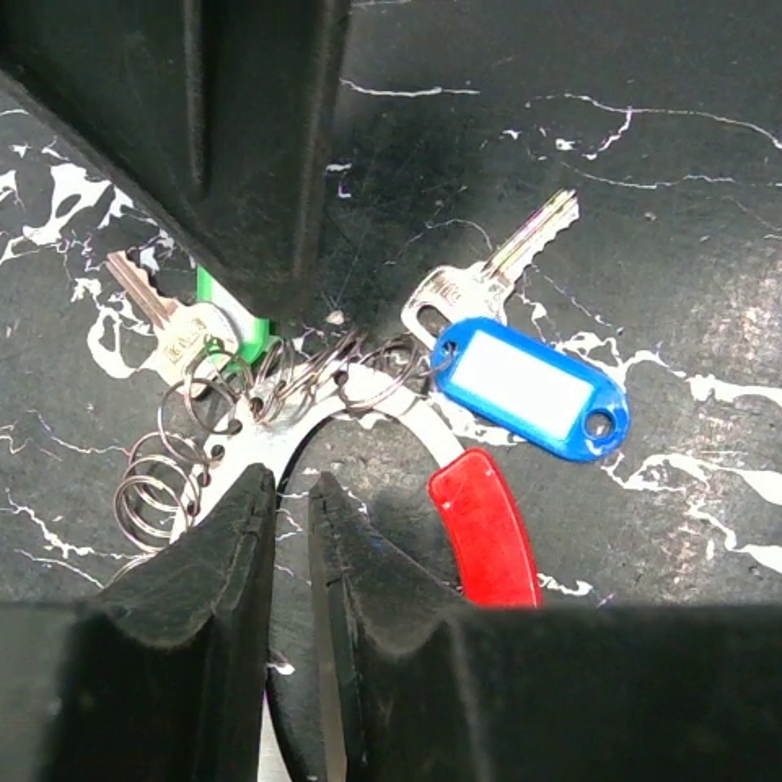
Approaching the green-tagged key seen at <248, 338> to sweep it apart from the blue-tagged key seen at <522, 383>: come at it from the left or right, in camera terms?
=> Right
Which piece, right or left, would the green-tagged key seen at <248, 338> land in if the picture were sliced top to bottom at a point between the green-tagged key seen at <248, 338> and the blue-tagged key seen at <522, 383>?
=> Left
